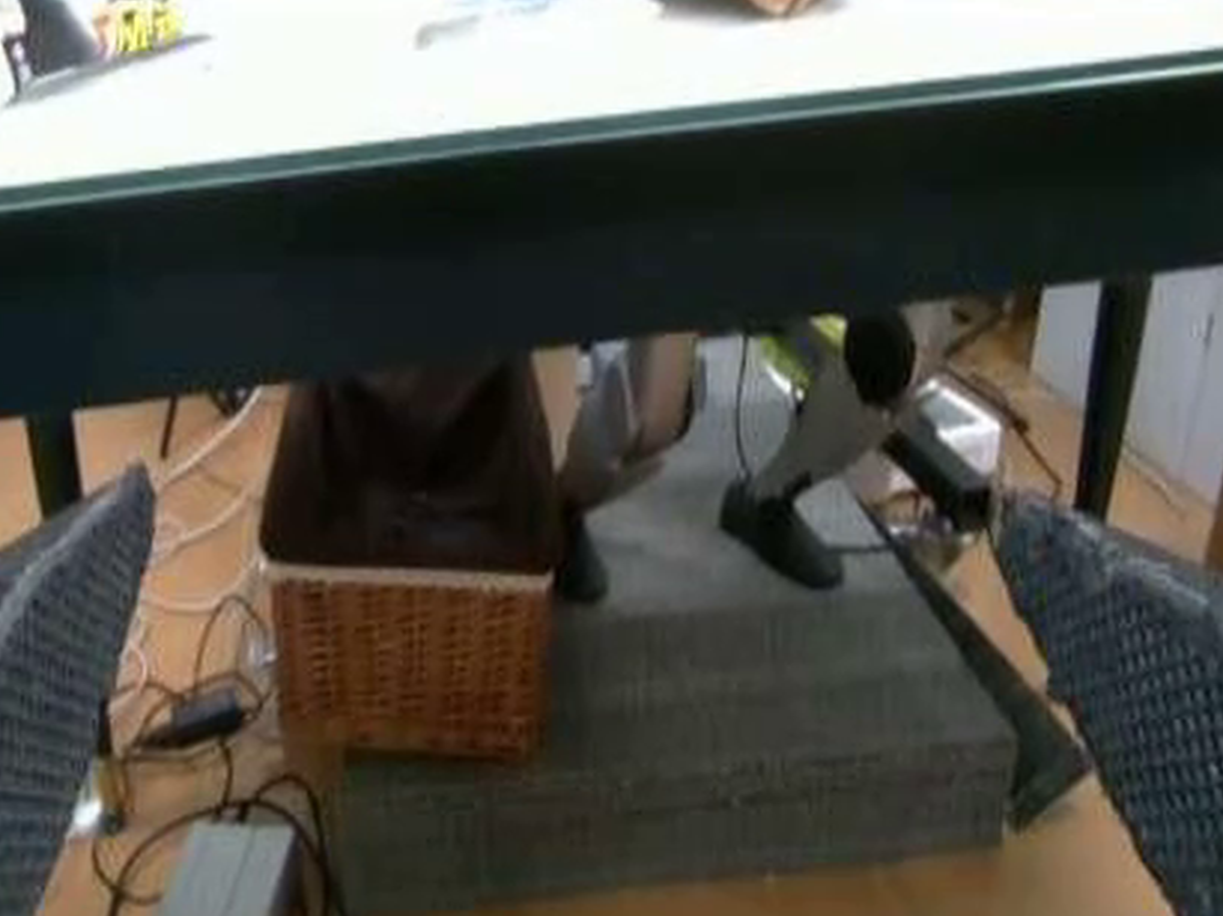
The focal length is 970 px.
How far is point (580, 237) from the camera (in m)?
0.23
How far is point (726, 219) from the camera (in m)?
0.23
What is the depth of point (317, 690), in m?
1.09
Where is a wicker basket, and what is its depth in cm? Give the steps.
Pixel: (404, 660)
Endpoints: (280, 654), (545, 668)
Size in the image = sqrt((545 - 280)^2 + (668 - 654)^2) = 265 px
Actual size: about 29.5 cm
Depth = focal length * actual size / size in the image = 970 * 29.5 / 265 = 108.0 cm
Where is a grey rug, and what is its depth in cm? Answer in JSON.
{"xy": [744, 720], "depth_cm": 114.7}
